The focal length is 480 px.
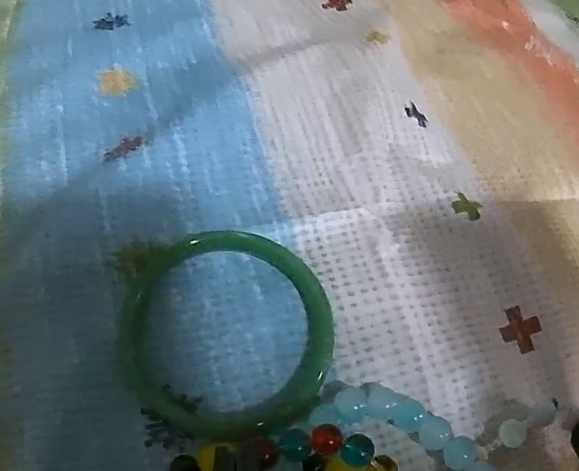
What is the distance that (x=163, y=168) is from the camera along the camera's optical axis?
0.192m

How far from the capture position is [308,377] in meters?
0.156

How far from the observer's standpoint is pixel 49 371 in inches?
5.62

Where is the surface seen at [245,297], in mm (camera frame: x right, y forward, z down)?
(-15, 169, 22)

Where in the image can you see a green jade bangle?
(229, 335)

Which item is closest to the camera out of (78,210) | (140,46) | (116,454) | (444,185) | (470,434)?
(116,454)

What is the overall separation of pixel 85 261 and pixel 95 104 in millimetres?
91

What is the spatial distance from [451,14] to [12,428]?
0.382 metres

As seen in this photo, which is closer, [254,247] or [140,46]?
[254,247]

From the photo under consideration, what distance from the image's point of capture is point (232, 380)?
0.153m

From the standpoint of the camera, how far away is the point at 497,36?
1.082ft

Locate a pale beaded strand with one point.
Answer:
[514,433]

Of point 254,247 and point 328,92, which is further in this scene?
point 328,92

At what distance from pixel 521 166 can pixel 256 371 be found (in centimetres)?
18.1

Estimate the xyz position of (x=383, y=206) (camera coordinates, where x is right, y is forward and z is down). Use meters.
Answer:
(0.040, 0.201, -0.013)

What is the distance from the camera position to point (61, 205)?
0.583 feet

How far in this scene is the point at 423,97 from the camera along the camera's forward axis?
24.7 cm

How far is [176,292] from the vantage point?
0.167 metres
